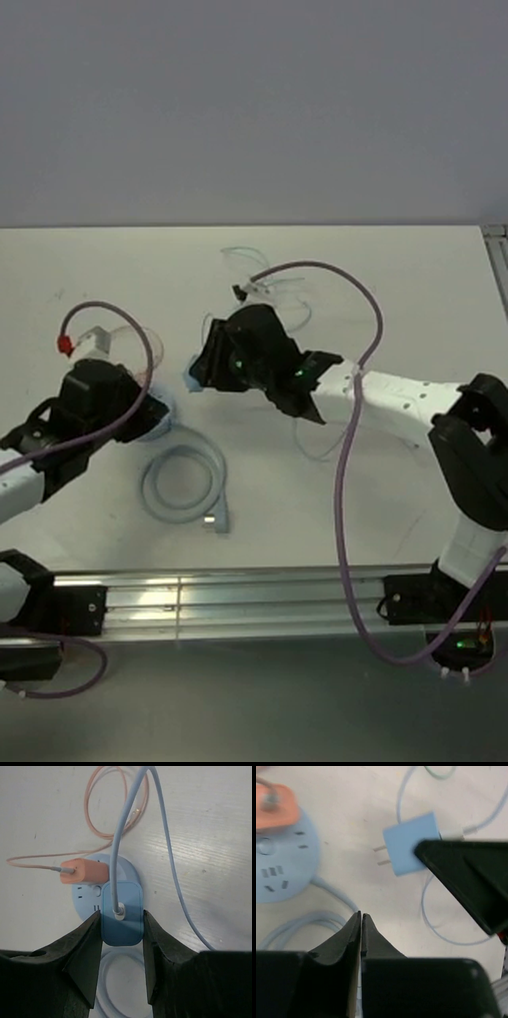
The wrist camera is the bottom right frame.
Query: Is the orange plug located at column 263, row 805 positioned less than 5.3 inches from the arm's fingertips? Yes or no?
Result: yes
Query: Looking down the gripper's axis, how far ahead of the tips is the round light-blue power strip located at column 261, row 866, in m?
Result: around 0.049 metres
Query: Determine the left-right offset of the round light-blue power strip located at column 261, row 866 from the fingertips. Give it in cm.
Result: 9.0 centimetres left
